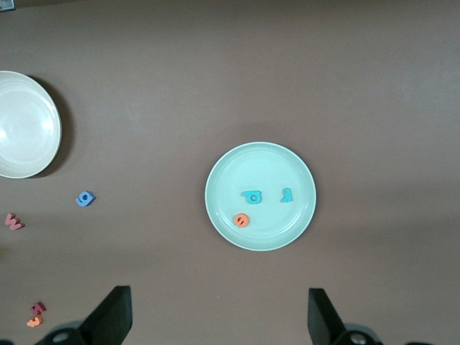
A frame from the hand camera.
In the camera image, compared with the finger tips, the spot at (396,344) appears lower.
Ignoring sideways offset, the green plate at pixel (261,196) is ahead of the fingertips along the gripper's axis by 39.7 cm.
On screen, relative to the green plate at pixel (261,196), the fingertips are lower.
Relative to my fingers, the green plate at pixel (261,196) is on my right.
